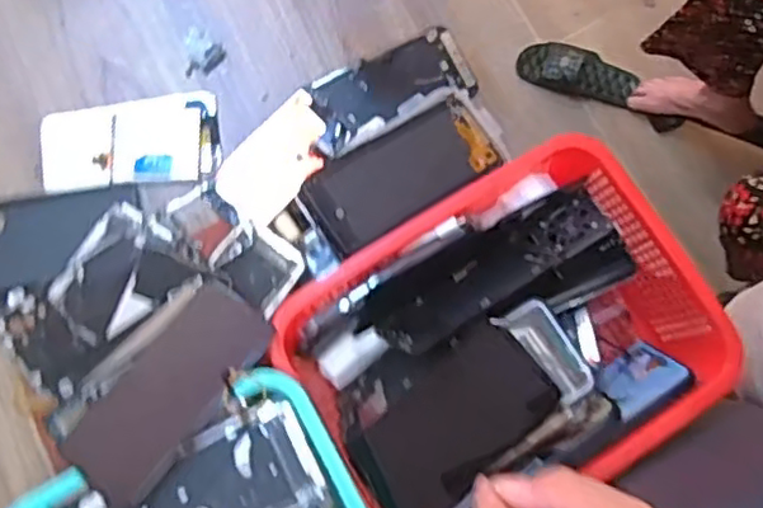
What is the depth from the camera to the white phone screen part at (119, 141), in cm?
68.8
